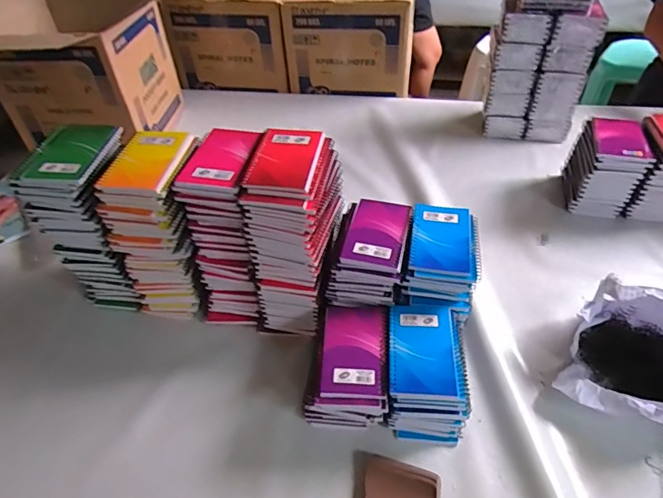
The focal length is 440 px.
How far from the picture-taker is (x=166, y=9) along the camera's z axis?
1203mm

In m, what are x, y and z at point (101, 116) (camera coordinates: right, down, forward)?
(-0.515, -0.298, 0.977)

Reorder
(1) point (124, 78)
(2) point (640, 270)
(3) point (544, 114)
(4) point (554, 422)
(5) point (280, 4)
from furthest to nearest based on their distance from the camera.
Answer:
1. (5) point (280, 4)
2. (3) point (544, 114)
3. (1) point (124, 78)
4. (2) point (640, 270)
5. (4) point (554, 422)

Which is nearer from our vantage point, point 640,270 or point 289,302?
point 289,302

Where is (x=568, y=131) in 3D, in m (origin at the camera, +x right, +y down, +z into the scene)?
(0.580, -0.287, 1.065)

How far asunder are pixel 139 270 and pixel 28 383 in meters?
0.32

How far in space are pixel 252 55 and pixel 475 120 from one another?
0.67 m

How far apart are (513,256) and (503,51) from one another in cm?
47.4

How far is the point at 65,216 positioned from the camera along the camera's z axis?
0.62 meters

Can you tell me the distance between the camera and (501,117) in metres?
1.08

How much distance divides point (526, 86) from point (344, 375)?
2.748 ft

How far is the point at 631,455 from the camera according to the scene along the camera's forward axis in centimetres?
57.2

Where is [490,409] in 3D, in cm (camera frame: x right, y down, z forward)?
(22.4, 22.5, 61.2)

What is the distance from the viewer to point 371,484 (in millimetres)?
541

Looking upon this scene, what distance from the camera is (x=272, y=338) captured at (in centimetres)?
70.3

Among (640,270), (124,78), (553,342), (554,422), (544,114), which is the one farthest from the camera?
(544,114)

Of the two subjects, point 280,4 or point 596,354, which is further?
point 280,4

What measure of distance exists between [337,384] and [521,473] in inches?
10.33

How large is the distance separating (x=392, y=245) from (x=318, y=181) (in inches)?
5.64

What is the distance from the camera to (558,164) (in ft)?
3.36

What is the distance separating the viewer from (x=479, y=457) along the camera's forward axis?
0.57m

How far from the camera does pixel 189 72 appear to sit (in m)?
1.39

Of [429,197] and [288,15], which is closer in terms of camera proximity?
[429,197]
